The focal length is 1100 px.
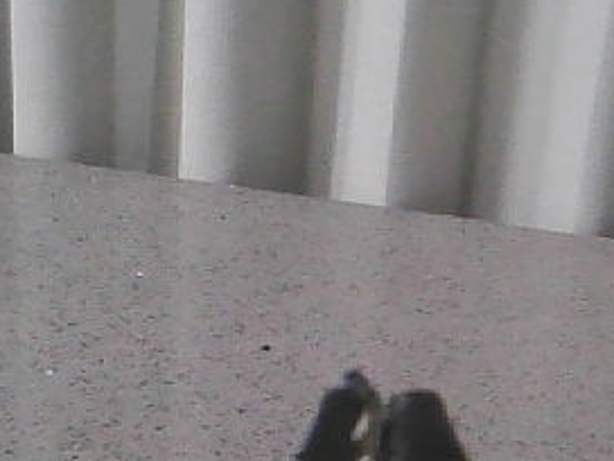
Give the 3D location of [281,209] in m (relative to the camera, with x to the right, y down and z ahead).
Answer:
(-0.017, -0.014, 0.735)

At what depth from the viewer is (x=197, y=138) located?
774 millimetres

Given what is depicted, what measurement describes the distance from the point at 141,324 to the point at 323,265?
12.5 cm

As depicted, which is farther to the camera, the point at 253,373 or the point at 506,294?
the point at 506,294

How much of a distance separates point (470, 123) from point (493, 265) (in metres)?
0.127

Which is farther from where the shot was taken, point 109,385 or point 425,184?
point 425,184

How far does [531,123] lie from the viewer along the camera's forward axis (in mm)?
740

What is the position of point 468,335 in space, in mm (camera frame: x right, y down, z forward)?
(86, 56, 587)

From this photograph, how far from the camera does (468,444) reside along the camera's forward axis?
49.5cm

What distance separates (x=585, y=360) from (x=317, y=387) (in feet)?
0.475

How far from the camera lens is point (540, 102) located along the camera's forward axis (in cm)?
72.9

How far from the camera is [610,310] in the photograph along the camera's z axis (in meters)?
0.624

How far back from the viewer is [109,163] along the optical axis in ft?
2.693

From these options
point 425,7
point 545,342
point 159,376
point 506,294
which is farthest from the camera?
point 425,7

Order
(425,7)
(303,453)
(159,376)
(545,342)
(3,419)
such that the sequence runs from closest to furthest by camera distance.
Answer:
(303,453), (3,419), (159,376), (545,342), (425,7)

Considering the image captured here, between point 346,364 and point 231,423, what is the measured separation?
77 mm

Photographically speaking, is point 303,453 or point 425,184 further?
point 425,184

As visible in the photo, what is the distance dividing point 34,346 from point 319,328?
14.2 centimetres

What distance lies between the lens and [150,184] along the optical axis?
763mm

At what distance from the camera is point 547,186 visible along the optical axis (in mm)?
744

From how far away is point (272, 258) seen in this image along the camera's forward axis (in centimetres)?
66.3

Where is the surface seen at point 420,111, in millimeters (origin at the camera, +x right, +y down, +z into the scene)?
(77, -80, 737)

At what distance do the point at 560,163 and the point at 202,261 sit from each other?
0.827 feet
